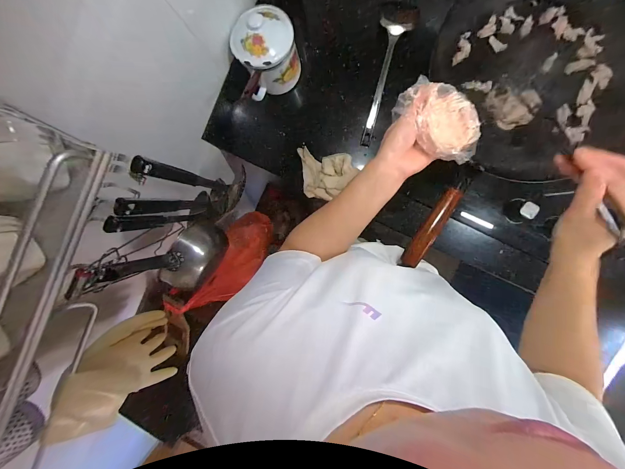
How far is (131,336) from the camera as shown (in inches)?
18.89

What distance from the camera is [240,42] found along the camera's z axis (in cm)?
49.9

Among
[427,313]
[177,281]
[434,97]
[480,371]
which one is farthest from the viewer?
[177,281]

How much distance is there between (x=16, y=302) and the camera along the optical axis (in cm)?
23.8

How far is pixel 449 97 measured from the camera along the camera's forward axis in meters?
0.347

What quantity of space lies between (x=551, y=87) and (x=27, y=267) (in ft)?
2.540

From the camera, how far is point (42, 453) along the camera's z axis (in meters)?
0.378

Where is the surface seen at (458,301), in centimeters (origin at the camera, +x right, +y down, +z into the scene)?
(19.4, 8.9, 35.0)

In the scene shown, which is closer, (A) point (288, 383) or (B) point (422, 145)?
(A) point (288, 383)

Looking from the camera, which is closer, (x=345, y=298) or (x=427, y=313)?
(x=345, y=298)

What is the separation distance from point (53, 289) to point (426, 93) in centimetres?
48.6

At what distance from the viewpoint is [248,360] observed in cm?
20.4

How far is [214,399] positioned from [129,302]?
0.568 metres

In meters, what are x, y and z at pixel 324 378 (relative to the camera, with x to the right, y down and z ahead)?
(0.009, 0.110, 0.201)

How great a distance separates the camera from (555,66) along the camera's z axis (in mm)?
466

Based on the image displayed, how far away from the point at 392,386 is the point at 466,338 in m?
0.123

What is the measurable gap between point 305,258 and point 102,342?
353 mm

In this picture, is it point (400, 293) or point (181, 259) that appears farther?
point (181, 259)

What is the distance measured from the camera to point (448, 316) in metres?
0.305

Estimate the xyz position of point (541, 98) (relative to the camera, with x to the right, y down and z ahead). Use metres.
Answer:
(0.416, -0.246, 0.478)

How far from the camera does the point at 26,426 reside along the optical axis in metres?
0.353

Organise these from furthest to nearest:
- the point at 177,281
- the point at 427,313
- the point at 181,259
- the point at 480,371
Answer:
the point at 177,281 > the point at 181,259 > the point at 427,313 > the point at 480,371

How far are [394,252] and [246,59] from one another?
463 millimetres
